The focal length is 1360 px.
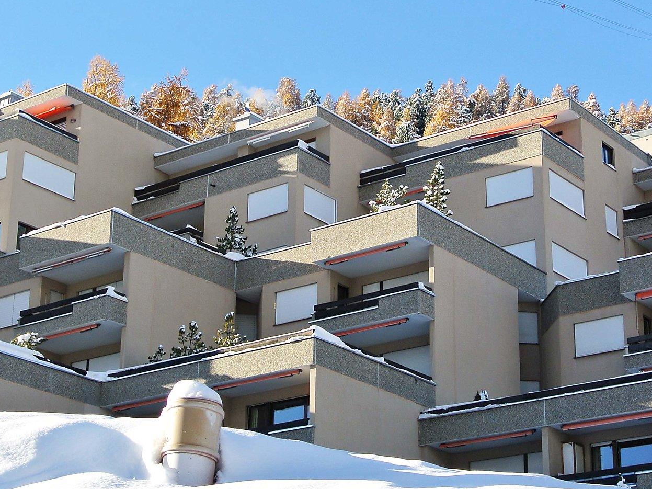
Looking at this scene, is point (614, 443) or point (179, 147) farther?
point (179, 147)

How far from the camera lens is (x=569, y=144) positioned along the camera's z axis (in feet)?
174

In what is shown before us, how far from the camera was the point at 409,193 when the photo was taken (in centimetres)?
5360

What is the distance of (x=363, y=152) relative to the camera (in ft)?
185

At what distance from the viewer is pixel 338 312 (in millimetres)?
43457

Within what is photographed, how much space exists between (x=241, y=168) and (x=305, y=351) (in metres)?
17.0

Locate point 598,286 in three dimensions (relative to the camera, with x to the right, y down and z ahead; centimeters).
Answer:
(916, 142, 4541)

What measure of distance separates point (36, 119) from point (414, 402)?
2170 centimetres

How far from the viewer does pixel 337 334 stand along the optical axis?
4358cm

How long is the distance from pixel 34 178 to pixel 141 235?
31.0 feet

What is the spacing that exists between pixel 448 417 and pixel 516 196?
12.7m

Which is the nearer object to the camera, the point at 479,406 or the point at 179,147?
the point at 479,406

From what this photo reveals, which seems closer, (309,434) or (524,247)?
(309,434)

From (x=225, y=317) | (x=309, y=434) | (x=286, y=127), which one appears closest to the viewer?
(x=309, y=434)

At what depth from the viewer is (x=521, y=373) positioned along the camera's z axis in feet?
151

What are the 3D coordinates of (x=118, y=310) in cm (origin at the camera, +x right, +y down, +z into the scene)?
(-658, 210, 4349)

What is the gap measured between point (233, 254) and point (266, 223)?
373 cm

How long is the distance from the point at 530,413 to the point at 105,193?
2390 centimetres

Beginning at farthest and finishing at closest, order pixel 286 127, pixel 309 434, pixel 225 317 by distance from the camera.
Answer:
pixel 286 127 > pixel 225 317 > pixel 309 434

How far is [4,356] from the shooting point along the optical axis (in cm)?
3937

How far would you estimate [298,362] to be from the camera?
37854 millimetres

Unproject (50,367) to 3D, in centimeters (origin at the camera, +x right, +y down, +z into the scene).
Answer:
(-813, 364, 4039)

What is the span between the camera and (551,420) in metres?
38.3
